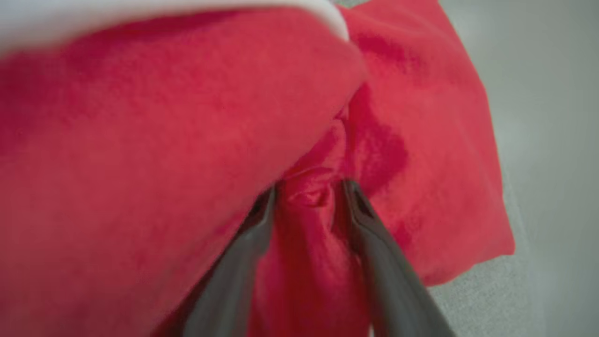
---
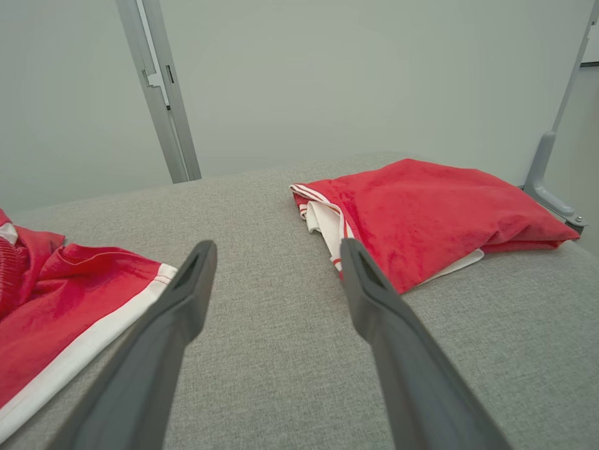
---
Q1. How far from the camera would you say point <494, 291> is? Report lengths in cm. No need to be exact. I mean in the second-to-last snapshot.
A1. About 14 cm

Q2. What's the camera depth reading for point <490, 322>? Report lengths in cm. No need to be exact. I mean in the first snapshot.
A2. About 14 cm

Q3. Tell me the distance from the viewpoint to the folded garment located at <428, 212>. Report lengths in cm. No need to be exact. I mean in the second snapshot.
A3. About 29 cm

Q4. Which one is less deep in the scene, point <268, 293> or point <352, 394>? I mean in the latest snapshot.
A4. Point <352, 394>

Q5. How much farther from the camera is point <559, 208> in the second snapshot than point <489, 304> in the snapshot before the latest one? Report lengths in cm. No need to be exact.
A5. 82 cm

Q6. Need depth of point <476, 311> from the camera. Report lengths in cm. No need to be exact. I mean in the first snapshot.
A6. About 13 cm

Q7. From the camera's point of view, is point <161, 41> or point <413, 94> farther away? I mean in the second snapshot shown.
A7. Point <413, 94>

